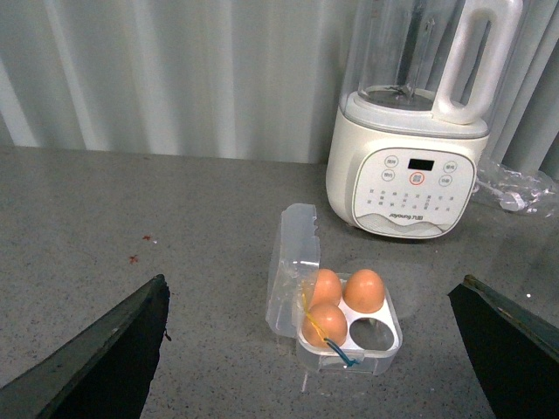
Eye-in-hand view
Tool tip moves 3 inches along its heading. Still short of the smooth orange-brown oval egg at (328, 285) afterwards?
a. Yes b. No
a
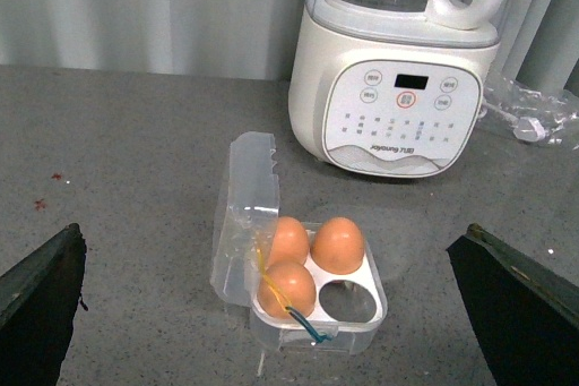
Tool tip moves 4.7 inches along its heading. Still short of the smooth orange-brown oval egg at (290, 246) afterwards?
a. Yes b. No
a
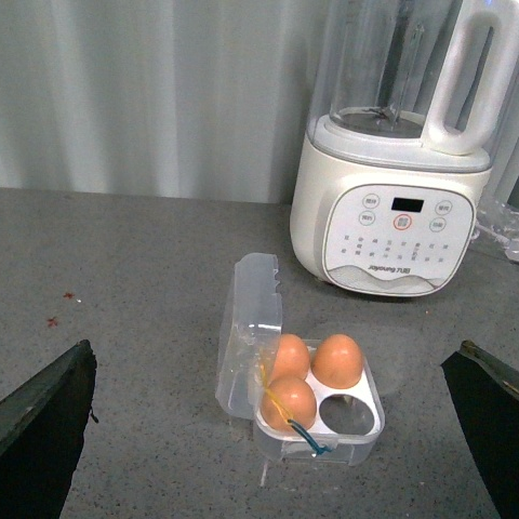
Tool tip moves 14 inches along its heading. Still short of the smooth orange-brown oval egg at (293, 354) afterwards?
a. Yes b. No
b
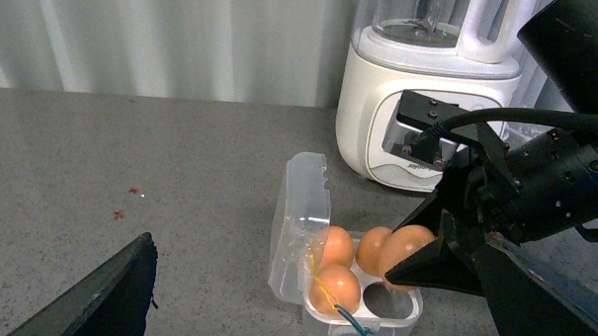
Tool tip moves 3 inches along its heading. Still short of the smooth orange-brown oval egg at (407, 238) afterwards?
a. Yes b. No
a
